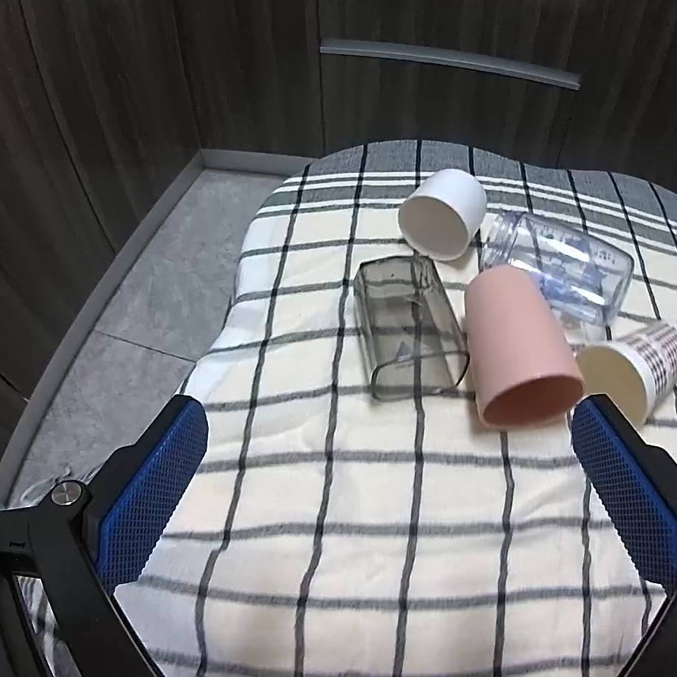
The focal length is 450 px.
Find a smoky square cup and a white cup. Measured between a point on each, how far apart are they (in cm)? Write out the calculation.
Smoky square cup: at (407, 332), depth ≈ 34.3 cm
White cup: at (443, 215), depth ≈ 37.4 cm
Offset across the image ≈ 9.9 cm
Depth offset = 37.4 - 34.3 = 3.1 cm
Total distance = sqrt(offset across the image^2 + depth offset^2) = sqrt(9.9^2 + 3.1^2) = 10.4 cm
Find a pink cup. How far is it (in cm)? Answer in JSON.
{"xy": [516, 361], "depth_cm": 26.8}
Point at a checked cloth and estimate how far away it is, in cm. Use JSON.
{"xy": [396, 508], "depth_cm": 26.2}
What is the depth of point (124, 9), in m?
0.71
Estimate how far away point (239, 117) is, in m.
1.10
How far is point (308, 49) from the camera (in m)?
0.93
